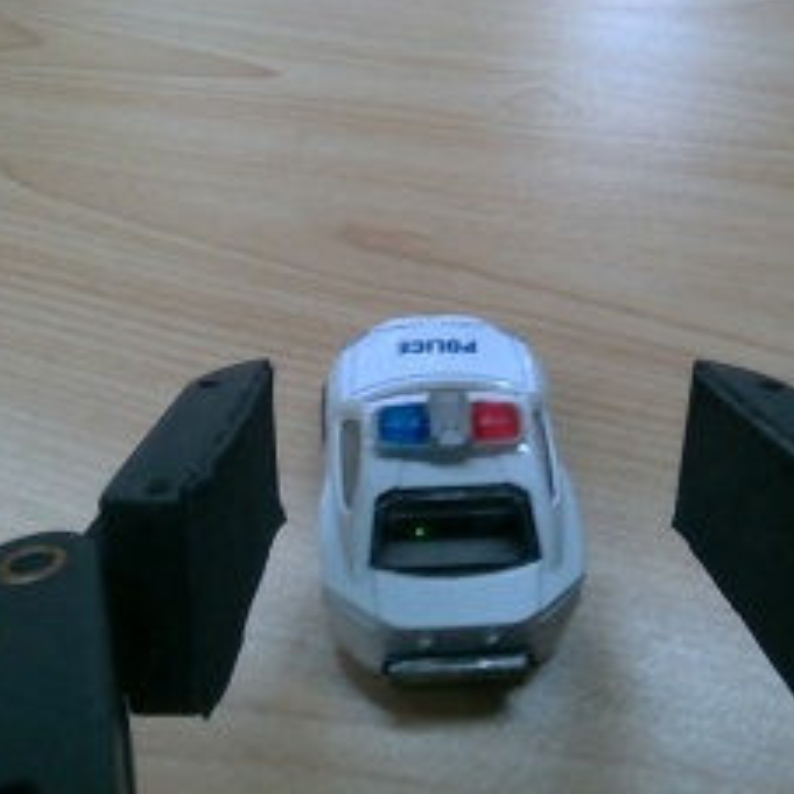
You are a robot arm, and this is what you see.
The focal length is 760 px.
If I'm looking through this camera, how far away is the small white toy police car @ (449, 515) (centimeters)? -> approximately 10.9 centimeters
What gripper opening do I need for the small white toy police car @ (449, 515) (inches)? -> approximately 1.5 inches
